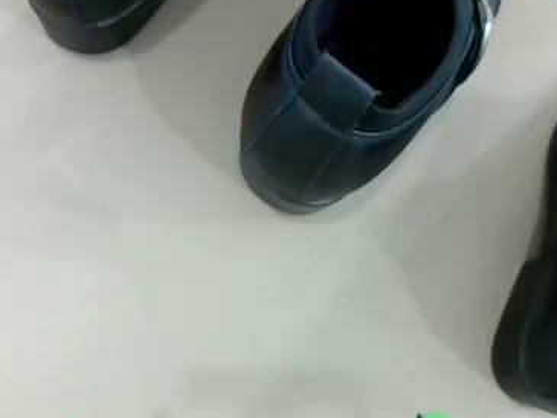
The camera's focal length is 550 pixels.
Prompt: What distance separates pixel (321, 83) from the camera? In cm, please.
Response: About 19.5 cm from the camera.

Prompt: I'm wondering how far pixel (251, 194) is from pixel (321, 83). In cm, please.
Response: 9.5 cm or so.

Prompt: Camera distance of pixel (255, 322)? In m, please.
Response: Pixel (255, 322) sits about 0.260 m away.

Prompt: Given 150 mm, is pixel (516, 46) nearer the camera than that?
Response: No.

